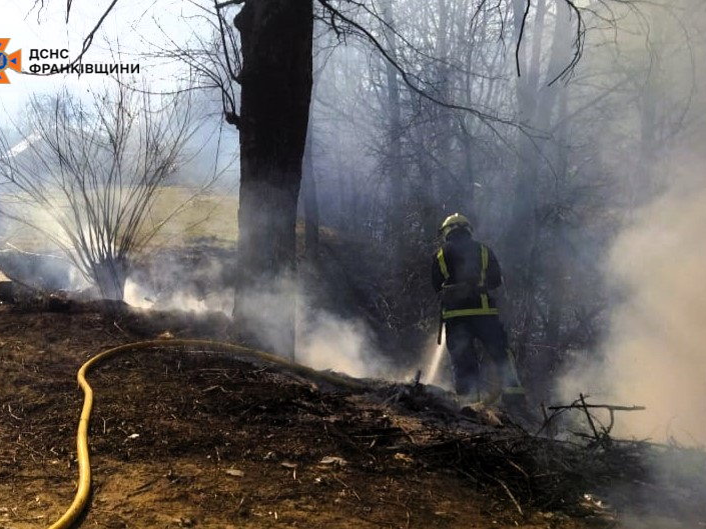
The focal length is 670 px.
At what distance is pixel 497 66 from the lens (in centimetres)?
1504

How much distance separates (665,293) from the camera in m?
9.27

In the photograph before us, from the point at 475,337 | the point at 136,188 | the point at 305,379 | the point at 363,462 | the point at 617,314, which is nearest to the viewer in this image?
the point at 363,462

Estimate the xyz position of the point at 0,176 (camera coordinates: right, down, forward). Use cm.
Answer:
(-487, -122, 959)

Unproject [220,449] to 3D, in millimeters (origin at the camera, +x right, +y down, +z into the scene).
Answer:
(-731, 1030, 3770)

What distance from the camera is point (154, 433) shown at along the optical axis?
3924 mm

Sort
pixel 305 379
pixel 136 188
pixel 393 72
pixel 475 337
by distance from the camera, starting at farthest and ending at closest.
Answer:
pixel 393 72 → pixel 136 188 → pixel 475 337 → pixel 305 379

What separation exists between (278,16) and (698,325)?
6.71 metres

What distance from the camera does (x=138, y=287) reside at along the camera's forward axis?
1223 cm

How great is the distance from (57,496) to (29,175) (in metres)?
6.36

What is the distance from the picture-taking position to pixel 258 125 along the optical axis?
6008 millimetres

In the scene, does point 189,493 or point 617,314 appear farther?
point 617,314

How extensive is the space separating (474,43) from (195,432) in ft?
38.4

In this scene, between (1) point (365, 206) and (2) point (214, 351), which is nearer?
(2) point (214, 351)

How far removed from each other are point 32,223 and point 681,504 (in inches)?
328

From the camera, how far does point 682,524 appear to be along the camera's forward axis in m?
3.44

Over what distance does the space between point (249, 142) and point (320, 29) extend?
10578 millimetres

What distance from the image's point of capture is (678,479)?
4026mm

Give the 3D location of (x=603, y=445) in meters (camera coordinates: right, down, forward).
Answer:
(1.65, 1.20, 4.31)

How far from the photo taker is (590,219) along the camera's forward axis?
1176 centimetres

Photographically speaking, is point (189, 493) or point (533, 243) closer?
point (189, 493)

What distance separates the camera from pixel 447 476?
12.3ft

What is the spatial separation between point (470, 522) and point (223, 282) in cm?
1052
